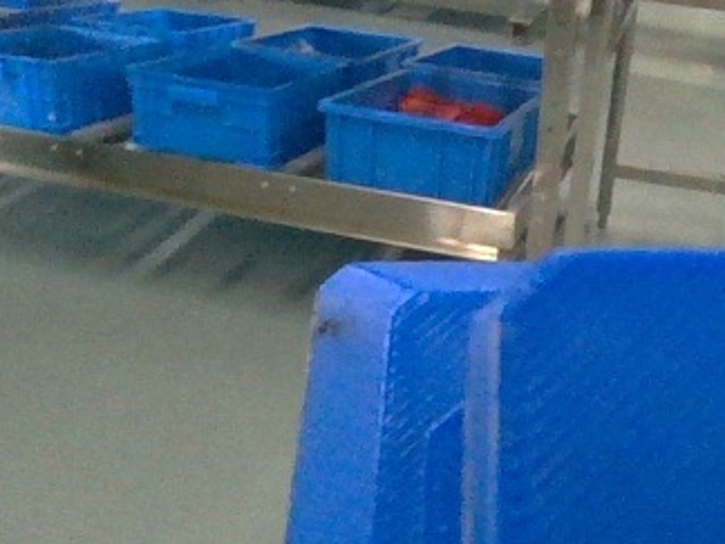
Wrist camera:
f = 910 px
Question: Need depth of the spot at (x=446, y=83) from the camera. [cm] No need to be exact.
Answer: Maybe 210 centimeters.

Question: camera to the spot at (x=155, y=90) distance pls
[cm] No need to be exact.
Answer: I'd estimate 190 centimeters.

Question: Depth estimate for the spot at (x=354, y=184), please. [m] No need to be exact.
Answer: 1.78 meters, roughly.

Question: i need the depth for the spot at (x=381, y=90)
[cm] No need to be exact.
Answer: The camera is 198 centimeters from the spot at (x=381, y=90).

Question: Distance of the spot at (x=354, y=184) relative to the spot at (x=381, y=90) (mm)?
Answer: Looks like 305 millimeters.

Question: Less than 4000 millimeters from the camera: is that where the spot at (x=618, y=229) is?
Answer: Yes.

